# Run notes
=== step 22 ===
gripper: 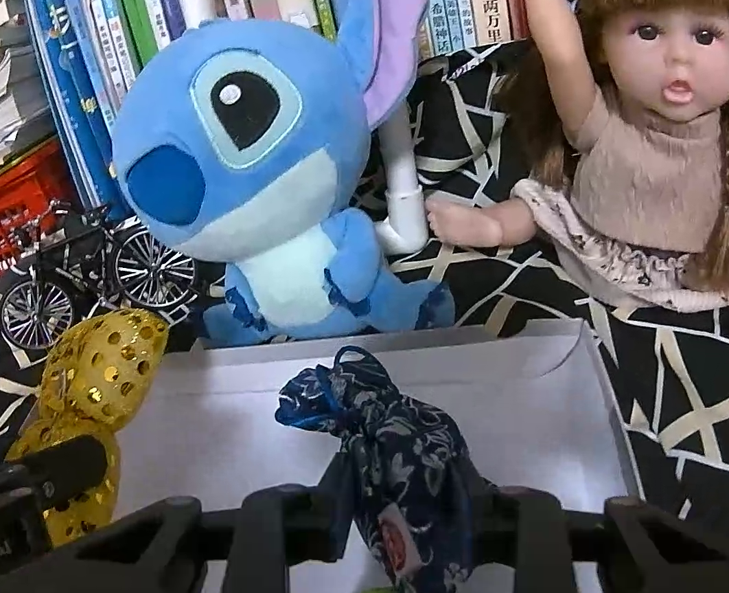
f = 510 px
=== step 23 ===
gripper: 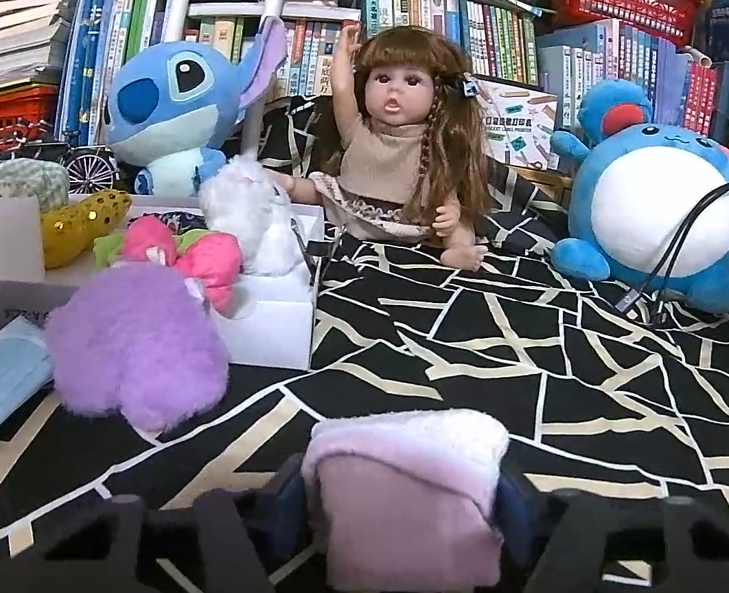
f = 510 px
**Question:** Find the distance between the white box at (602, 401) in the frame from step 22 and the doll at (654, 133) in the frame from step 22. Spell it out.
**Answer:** Fourteen centimetres.

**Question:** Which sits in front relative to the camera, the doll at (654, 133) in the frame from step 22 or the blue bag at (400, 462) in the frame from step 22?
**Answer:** The blue bag.

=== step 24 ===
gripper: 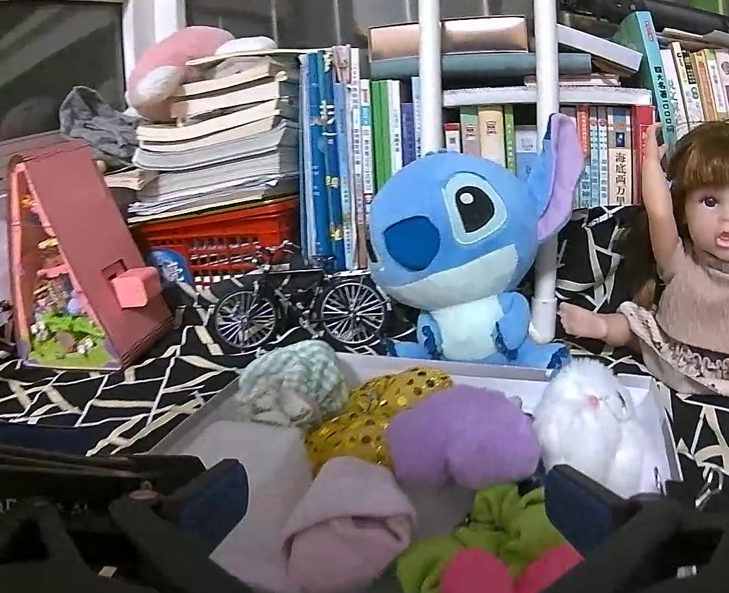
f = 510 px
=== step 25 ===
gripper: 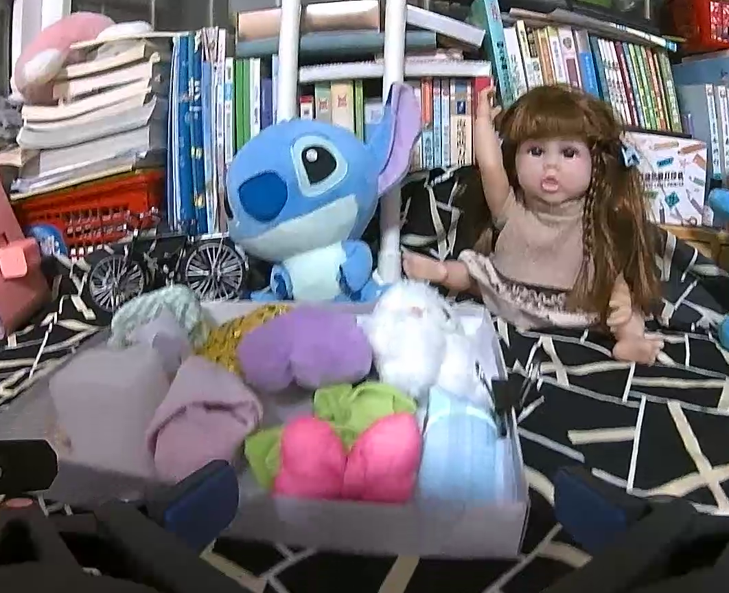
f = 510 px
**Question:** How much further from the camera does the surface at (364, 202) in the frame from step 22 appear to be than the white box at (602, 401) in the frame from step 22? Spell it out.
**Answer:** Eighteen centimetres.

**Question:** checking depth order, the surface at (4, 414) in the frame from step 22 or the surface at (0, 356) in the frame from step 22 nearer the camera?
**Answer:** The surface at (4, 414) in the frame from step 22.

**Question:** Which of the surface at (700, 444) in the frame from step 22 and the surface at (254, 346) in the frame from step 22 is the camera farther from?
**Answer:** The surface at (254, 346) in the frame from step 22.

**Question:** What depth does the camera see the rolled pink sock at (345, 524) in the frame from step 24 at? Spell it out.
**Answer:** Twenty centimetres.

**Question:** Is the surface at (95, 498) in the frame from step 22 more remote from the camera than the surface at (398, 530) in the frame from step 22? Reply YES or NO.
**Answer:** YES.

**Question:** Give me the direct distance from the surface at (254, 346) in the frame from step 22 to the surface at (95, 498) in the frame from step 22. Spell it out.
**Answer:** Eleven centimetres.

